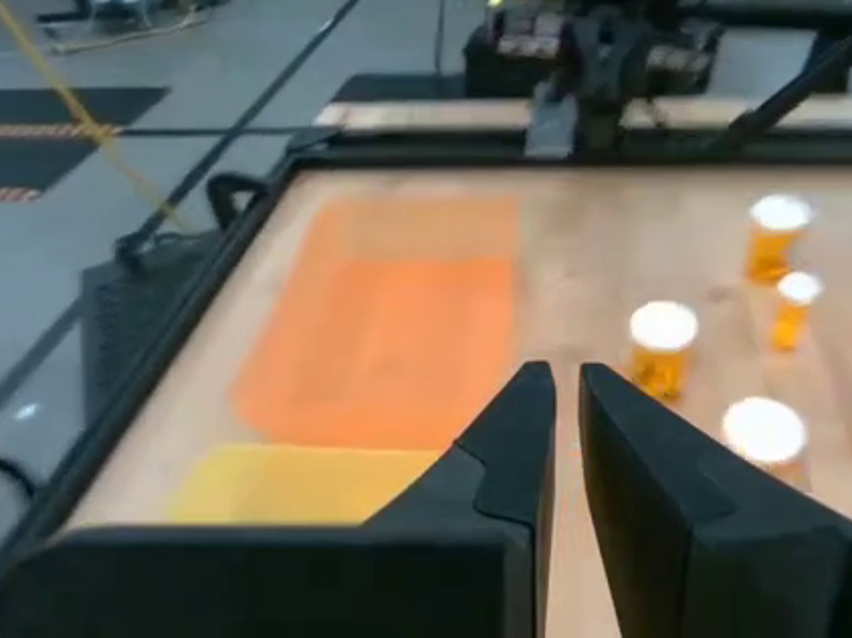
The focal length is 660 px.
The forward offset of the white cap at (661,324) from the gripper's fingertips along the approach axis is 33 cm.
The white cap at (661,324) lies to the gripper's right.
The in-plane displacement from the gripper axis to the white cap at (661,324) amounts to 10 cm to the right and 13 cm down.
